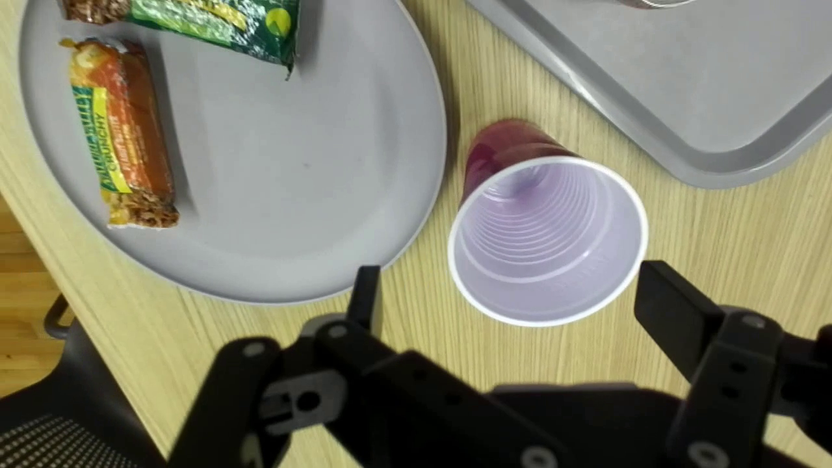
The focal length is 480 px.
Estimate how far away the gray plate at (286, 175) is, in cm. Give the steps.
True size ≈ 26.2 cm
Opposite edges: (41, 152), (445, 152)
Size in the image = 445 - 41 = 404 px
Depth = focal length * true size / size in the image = 480 * 26.2 / 404 = 31.1 cm
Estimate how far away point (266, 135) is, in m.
0.316
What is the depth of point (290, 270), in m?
0.363
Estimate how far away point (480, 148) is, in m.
0.278
